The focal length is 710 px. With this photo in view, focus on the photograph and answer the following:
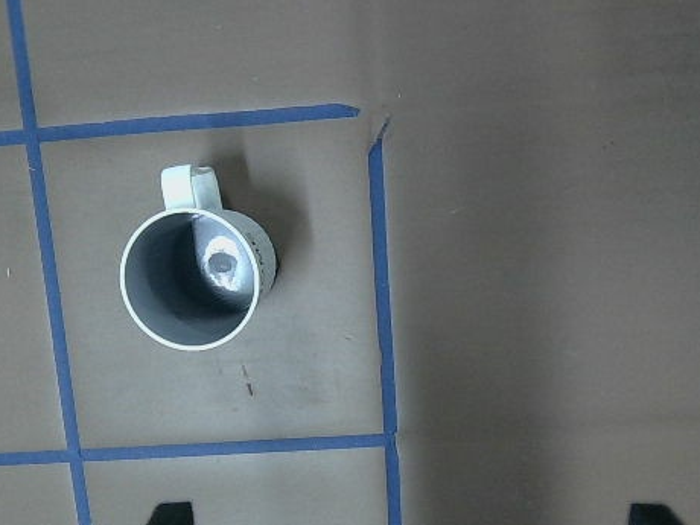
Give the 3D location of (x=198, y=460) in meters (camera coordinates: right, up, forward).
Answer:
(-0.112, -0.146, 0.520)

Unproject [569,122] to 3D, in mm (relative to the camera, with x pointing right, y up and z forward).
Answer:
(145, 93, 476)

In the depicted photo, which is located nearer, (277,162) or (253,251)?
(253,251)

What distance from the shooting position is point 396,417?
509 millimetres

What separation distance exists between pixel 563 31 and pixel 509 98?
54 millimetres

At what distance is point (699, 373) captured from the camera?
19.46 inches

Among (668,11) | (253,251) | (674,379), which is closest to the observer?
(253,251)

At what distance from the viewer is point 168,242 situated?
0.475 m

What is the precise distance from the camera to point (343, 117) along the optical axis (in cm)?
48.2

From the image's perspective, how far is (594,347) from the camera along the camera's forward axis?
0.495m

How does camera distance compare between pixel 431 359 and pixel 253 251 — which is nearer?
pixel 253 251

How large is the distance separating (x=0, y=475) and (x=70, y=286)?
0.519ft

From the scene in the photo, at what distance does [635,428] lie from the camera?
1.645ft

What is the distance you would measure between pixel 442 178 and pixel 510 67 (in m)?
0.084

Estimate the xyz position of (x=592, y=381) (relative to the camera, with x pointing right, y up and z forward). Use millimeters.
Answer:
(171, -84, 498)

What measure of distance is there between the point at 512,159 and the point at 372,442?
0.222 m

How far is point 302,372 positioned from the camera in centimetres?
50.8

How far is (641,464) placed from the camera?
0.505 m

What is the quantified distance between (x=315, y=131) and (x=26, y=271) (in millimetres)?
229

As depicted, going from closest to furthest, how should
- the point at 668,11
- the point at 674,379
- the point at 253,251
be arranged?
1. the point at 253,251
2. the point at 668,11
3. the point at 674,379

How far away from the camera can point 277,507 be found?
52.2 centimetres

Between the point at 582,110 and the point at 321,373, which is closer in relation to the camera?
the point at 582,110

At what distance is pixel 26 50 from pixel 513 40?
0.325m
